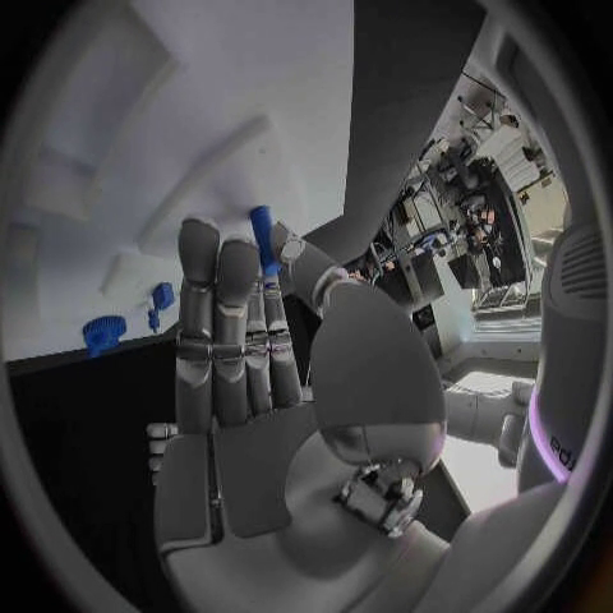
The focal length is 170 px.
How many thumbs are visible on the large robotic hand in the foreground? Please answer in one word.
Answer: One
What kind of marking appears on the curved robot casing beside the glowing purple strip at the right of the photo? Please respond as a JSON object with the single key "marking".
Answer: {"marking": "dark lettering"}
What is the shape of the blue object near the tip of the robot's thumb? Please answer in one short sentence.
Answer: The blue object is shaped like a slender cylinder.
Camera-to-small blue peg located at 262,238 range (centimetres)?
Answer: About 12.7cm
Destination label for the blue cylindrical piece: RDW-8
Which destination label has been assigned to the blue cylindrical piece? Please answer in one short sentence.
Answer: The blue cylindrical piece has been assigned the destination label RDW-8.
